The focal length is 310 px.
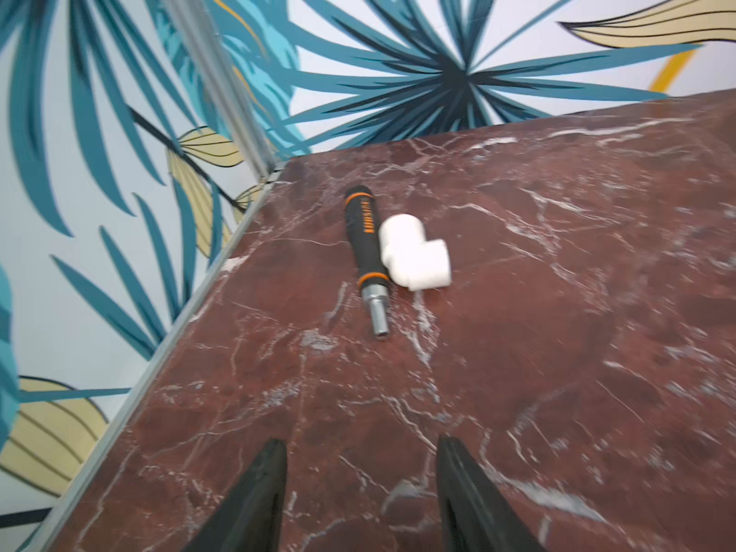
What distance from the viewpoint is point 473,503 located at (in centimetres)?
6.8

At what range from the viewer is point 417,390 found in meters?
0.202

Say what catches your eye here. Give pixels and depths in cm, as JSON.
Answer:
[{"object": "white plastic pipe elbow", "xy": [416, 257], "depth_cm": 23.1}]

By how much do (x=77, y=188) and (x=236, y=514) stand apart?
13.35 inches

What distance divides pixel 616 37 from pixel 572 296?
0.291 m

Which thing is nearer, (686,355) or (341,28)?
(686,355)

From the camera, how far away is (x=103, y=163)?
0.966ft

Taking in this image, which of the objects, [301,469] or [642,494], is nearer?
[642,494]

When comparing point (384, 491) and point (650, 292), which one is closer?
point (384, 491)

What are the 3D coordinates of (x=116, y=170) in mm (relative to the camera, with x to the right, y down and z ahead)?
(-255, -100, 305)

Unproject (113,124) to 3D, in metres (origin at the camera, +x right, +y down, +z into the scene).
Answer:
(-0.256, -0.143, 0.302)

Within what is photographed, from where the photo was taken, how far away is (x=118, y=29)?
0.308m

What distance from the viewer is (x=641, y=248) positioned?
229 millimetres

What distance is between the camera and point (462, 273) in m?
0.253

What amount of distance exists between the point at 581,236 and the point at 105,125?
443mm

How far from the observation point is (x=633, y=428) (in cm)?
16.4

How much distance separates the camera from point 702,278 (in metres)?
0.205

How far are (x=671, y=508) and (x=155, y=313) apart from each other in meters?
0.432
